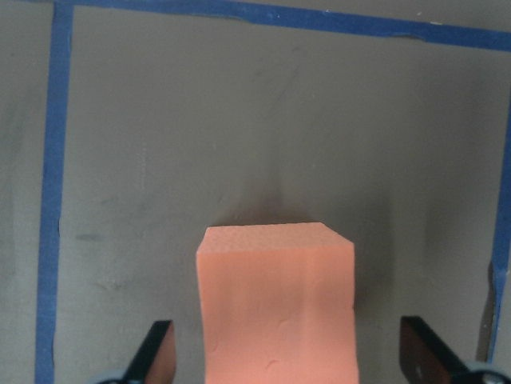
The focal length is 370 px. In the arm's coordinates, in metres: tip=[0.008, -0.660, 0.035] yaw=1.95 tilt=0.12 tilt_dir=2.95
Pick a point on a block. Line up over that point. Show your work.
Block: pixel (275, 295)
Spot straight below the gripper: (284, 326)
Gap right in the image ~ -0.006 m
Gap up in the image ~ 0.021 m
Image right, in the arm's axes = (cos(yaw), sin(yaw)) = (cos(1.95), sin(1.95)) = (-0.370, 0.929)
Image up, in the arm's axes = (-sin(yaw), cos(yaw)) = (-0.929, -0.370)
Move = gap right * image right + gap up * image up = -0.006 * (-0.370, 0.929) + 0.021 * (-0.929, -0.370) = (-0.017, -0.013) m
New position = tip + move = (0.008, -0.660) + (-0.017, -0.013) = (-0.009, -0.673) m
Distance to move = sqrt((-0.017)**2 + (-0.013)**2) = 0.021 m
Lined up before moving (within 0.02 m)? 0.021 >= 0.02, so no
